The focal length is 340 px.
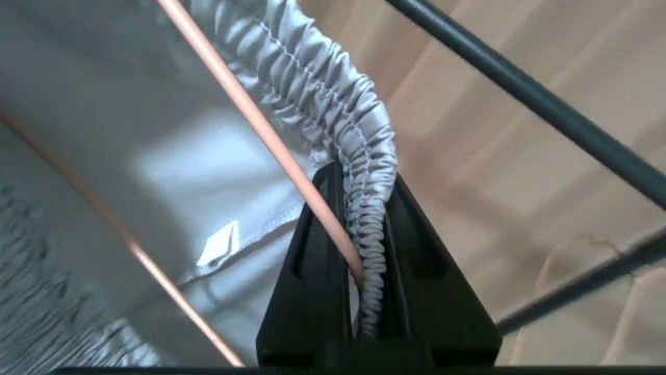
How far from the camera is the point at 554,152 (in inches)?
22.97

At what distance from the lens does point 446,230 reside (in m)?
0.756

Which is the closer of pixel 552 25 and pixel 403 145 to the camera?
pixel 552 25

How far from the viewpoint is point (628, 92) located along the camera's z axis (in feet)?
1.628

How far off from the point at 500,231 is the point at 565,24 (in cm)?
39.1

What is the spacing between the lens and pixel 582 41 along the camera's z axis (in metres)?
0.488

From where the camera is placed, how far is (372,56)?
628 millimetres

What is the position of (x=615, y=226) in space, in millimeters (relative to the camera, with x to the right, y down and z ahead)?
(495, 69, 589)

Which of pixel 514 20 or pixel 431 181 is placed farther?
pixel 431 181

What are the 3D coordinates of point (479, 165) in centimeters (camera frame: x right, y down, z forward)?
(28.4, -4.2, 65.5)

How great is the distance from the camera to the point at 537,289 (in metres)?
0.709

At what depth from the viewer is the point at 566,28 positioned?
1.606 feet

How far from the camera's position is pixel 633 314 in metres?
0.630

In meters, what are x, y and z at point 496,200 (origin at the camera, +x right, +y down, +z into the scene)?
(0.328, 0.027, 0.675)

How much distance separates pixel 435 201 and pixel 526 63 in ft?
1.023

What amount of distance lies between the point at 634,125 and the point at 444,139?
0.282m

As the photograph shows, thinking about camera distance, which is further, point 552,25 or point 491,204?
point 491,204

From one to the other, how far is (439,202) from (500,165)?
0.480 feet

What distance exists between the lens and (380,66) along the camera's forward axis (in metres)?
0.630

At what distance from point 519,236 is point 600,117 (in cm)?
26.4
